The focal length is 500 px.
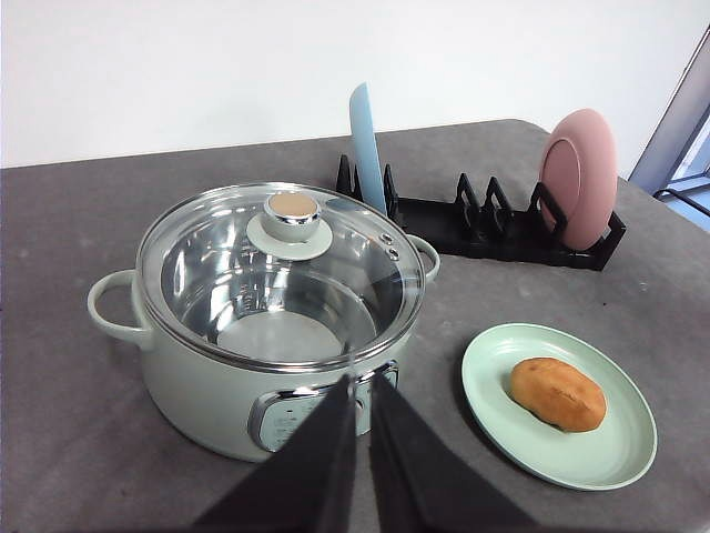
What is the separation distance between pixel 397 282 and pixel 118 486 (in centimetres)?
28.4

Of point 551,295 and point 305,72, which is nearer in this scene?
point 551,295

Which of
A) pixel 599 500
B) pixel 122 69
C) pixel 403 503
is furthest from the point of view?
pixel 122 69

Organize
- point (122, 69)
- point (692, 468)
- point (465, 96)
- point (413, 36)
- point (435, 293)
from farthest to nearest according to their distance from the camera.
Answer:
point (465, 96), point (413, 36), point (122, 69), point (435, 293), point (692, 468)

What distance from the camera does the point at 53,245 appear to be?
1.981ft

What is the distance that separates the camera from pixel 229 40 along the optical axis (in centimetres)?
75.1

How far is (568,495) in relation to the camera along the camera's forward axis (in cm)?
46.7

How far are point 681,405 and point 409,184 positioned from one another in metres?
0.511

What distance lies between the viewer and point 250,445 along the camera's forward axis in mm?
389

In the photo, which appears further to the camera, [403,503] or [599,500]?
[599,500]

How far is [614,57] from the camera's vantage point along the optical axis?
1.269 meters

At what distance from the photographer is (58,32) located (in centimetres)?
63.8

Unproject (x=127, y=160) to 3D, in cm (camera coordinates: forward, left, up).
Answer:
(77.7, 37.1, 16.1)

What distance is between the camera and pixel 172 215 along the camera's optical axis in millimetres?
453

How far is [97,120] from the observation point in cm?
73.1

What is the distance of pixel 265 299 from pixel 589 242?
1.488 ft

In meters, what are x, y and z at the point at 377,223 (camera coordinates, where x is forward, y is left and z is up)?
(0.509, -0.009, 0.043)

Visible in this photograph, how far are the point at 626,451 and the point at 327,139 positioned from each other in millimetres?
710

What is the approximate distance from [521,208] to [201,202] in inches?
23.03

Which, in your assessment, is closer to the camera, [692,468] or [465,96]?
[692,468]

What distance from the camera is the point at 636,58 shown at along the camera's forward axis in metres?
1.320

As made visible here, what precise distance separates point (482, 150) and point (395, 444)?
1.028 m

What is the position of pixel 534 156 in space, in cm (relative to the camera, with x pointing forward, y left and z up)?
(107.1, -34.9, 23.3)
